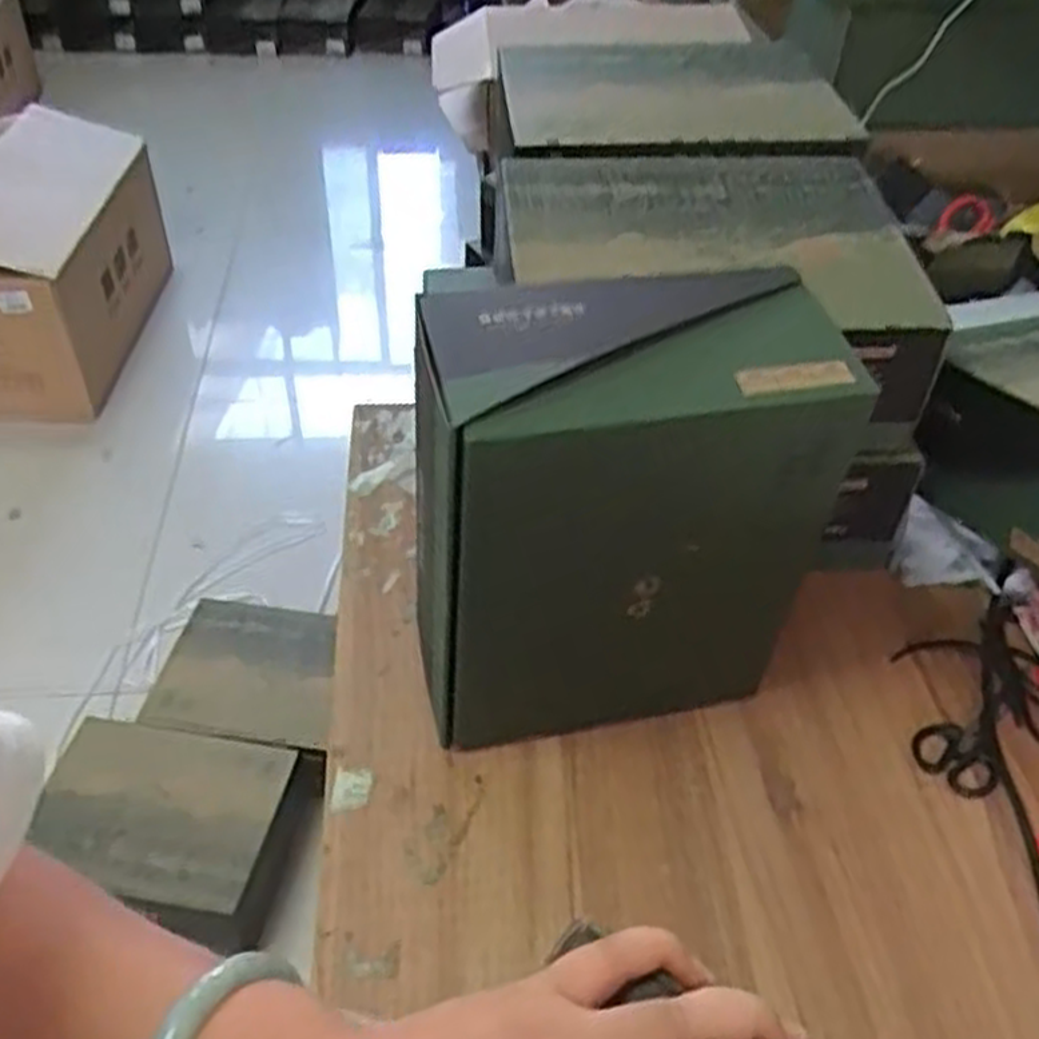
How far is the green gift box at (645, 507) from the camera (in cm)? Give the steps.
Edges: (645, 277), (645, 715)
Physical size: about 30.1 cm
Apparent size = 715 - 277 = 438 px
Focal length: about 1040 px
Depth = focal length * physical size / apparent size = 1040 * 30.1 / 438 = 71.5 cm
